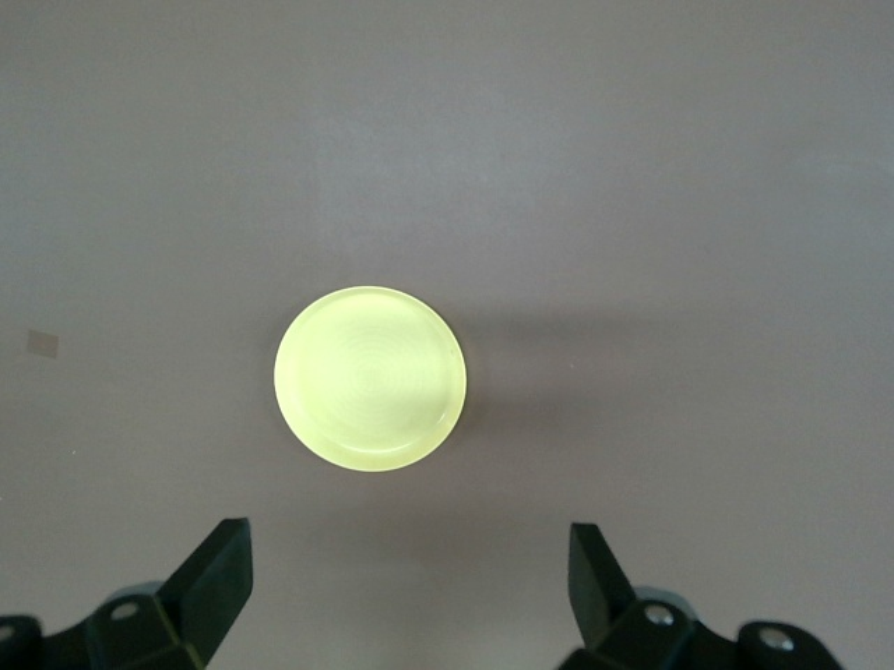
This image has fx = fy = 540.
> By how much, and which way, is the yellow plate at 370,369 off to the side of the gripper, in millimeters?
64mm to the left
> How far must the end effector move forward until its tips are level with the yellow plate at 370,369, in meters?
0.374m
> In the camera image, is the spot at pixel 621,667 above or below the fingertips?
below
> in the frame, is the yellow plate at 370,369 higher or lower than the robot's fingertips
higher
